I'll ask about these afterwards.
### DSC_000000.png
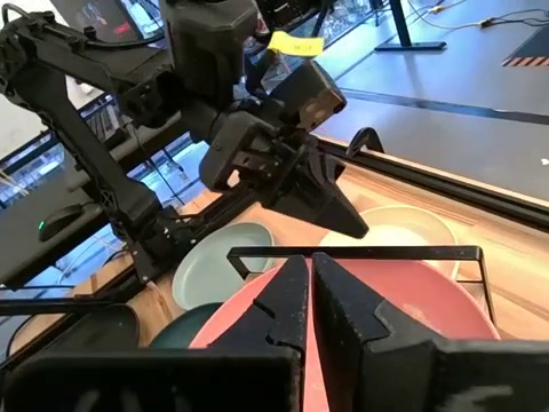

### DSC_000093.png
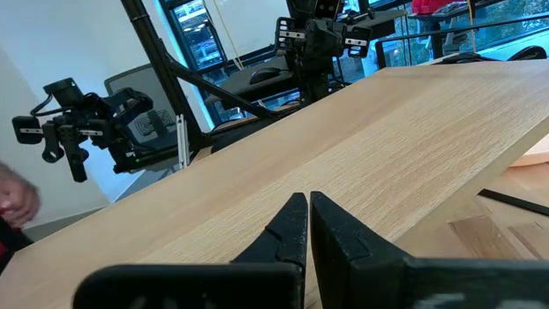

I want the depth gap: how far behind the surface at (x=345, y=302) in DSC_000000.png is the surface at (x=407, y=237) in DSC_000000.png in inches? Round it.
17 in
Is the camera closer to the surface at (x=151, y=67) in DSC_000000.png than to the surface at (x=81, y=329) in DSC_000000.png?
yep
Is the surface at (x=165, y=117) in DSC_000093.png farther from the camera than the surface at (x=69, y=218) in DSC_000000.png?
yep
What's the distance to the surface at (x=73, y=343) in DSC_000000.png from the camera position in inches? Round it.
24 in
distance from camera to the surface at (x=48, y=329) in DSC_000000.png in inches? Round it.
27 in
